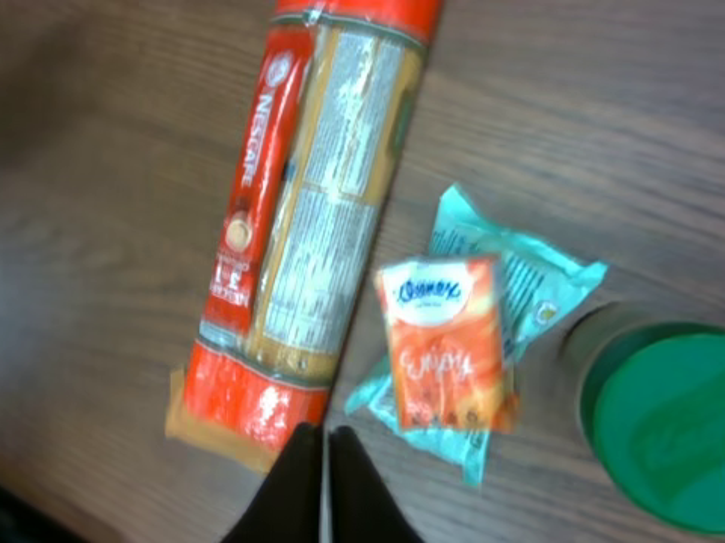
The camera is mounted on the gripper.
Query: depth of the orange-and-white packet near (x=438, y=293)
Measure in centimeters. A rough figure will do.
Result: Approximately 20cm.
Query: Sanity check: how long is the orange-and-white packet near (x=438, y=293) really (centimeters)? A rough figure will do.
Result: Approximately 7cm.
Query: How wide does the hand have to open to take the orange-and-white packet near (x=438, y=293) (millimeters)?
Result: Approximately 46mm.
